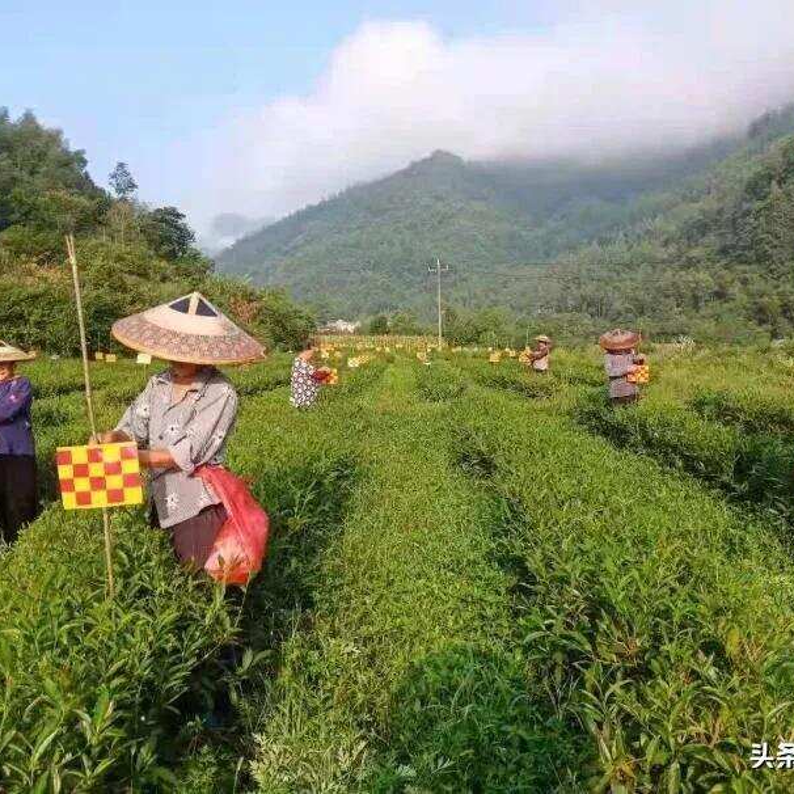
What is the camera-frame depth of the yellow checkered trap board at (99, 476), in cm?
276.4
